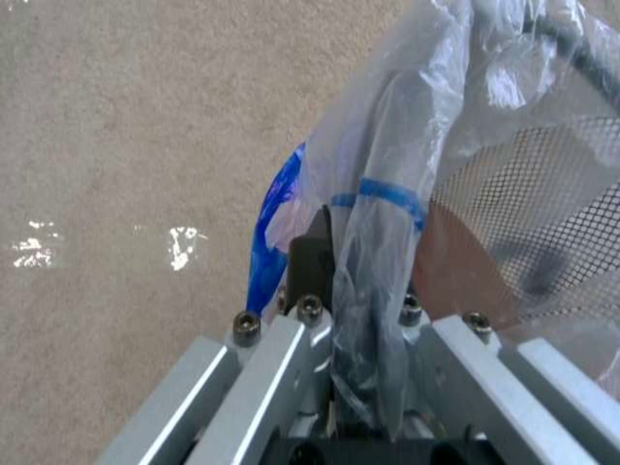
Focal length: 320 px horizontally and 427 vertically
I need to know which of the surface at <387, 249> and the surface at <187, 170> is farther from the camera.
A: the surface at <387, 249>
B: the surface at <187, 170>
B
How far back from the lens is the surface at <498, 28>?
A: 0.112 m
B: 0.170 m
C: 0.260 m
A
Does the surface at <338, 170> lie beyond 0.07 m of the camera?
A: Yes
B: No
A
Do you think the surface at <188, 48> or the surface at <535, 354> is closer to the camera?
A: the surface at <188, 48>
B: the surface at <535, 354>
B
